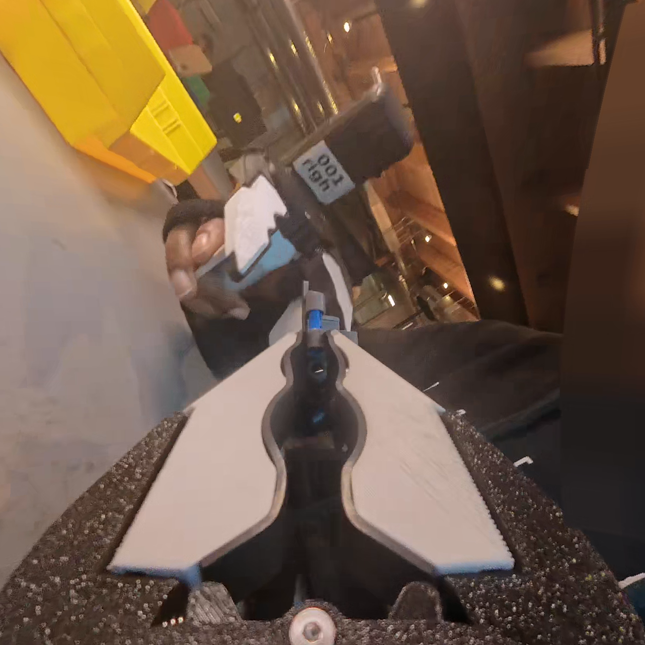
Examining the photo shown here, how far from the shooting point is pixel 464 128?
160.22 inches

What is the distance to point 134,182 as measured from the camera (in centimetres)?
49.3

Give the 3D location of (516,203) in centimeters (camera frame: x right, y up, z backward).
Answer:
(192.4, 112.7, -421.5)

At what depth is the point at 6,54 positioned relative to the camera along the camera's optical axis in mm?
353

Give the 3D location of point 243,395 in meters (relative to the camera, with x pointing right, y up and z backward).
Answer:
(-0.020, -0.019, -0.100)

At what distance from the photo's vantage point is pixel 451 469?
78 mm

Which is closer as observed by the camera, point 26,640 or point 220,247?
point 26,640

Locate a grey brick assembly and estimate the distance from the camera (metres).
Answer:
[314,312], 0.146 metres

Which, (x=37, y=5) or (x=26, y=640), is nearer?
(x=26, y=640)

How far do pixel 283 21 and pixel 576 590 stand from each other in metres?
6.424

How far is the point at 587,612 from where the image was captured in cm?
5.3

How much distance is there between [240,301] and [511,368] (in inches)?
10.17

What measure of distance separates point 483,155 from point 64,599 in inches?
182.23

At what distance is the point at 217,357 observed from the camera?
0.347 m

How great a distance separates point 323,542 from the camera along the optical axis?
265 millimetres

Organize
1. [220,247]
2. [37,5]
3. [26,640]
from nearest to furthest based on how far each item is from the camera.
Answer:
[26,640] < [220,247] < [37,5]

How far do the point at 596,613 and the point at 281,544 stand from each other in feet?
0.161

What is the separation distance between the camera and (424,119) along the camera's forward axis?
423.5 centimetres
